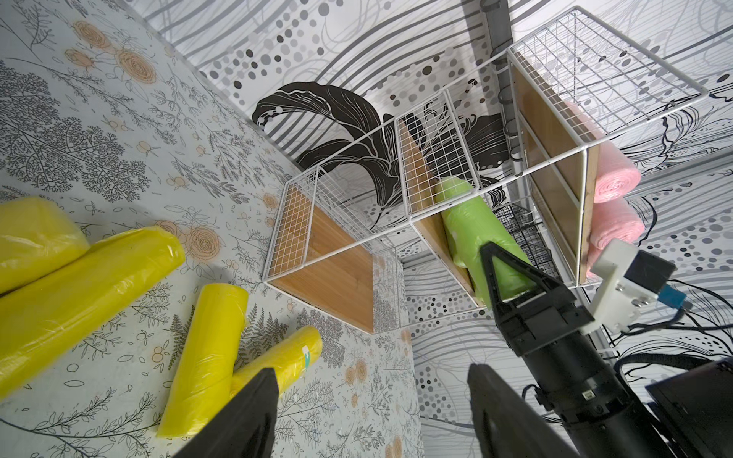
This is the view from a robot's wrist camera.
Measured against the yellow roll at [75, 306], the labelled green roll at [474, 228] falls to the right in the image.
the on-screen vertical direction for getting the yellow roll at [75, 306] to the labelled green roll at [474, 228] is up
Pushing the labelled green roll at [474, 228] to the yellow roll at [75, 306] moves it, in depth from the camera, closer
